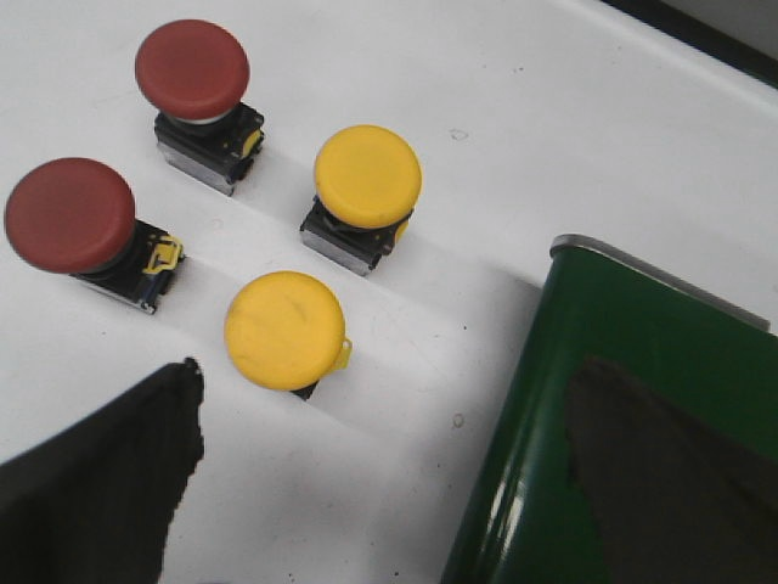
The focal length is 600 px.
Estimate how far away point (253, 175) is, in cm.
28.0
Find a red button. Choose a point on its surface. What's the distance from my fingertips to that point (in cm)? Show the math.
Where the fingertips would meet: pixel (387, 437), depth ≈ 11.6 cm
Red button: pixel (71, 209), depth ≈ 18.9 cm
Forward = object depth - fingertip depth = 18.9 - 11.6 = 7.3 cm
Right of the fingertips ≈ -9.9 cm
Down from the fingertips ≈ -5.1 cm
Straight-line distance = sqrt(forward^2 + right^2 + down^2) = sqrt(7.3^2 + (-9.9)^2 + (-5.1)^2) = 13.3 cm
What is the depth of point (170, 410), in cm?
9.6
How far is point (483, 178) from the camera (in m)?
0.300
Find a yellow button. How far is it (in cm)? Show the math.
Position in the image: (368, 170)
Edge pixels: (315, 177), (421, 177)
Span in pixels = 421 - 315 = 106 px
Actual span ≈ 3.7 cm
Depth = focal length * actual span / span in pixels = 600 * 3.7 / 106 = 20.9 cm
